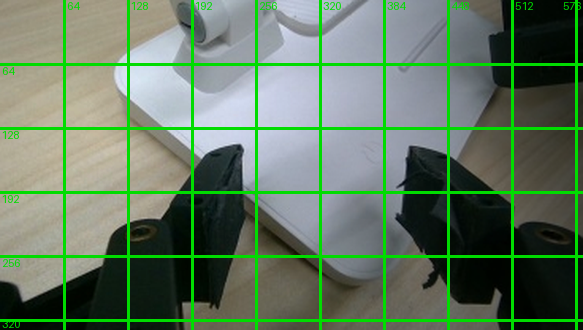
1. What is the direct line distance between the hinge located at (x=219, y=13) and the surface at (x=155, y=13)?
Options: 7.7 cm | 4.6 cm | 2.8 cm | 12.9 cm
7.7 cm
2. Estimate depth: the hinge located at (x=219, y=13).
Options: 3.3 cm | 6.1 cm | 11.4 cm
11.4 cm
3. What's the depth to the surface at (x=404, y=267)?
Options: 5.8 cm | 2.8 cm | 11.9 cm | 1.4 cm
11.9 cm
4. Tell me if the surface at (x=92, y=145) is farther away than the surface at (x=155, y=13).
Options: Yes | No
No
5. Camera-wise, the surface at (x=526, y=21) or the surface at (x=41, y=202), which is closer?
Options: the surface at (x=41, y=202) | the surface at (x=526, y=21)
the surface at (x=41, y=202)
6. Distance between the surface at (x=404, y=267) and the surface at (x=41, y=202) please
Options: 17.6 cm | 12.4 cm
12.4 cm
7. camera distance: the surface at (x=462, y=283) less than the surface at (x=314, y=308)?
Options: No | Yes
Yes
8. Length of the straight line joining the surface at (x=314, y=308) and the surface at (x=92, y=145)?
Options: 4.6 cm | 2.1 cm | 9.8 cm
9.8 cm
